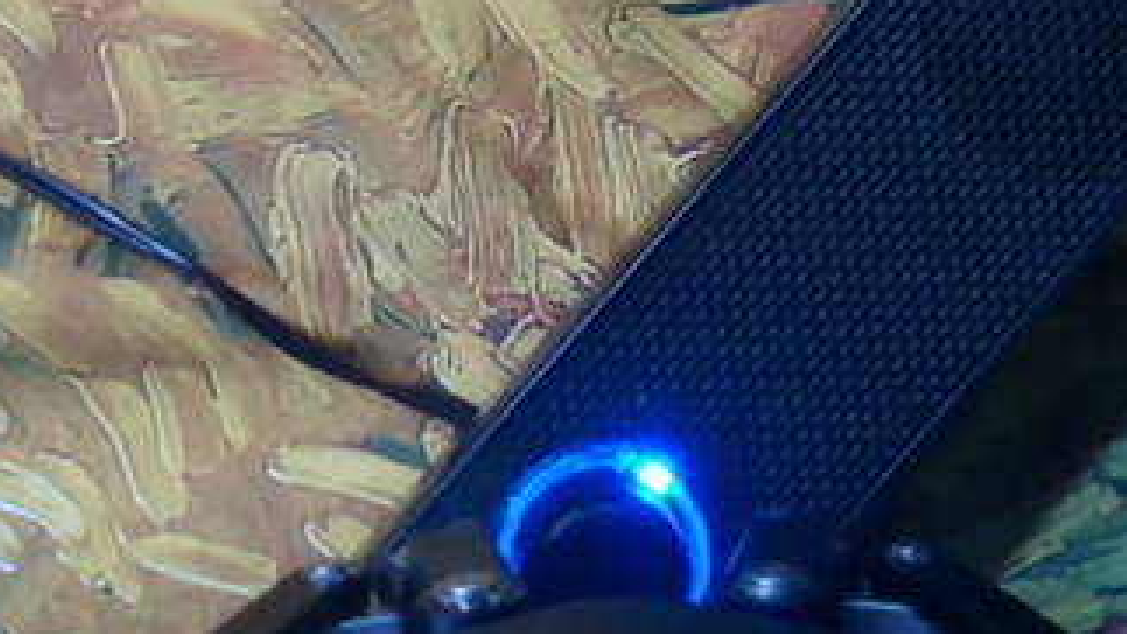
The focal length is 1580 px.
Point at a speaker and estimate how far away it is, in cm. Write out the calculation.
Pixel: (1027, 71)
Edges: (736, 137), (990, 362)
Span in pixels = √((990 − 736)² + (362 − 137)²) = 339 px
Real span ≈ 5.7 cm
Distance = focal length × real span / span in pixels = 1580 × 5.7 / 339 = 26.6 cm
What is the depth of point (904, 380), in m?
0.27
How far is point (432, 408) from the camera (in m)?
0.32
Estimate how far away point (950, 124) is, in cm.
26.5
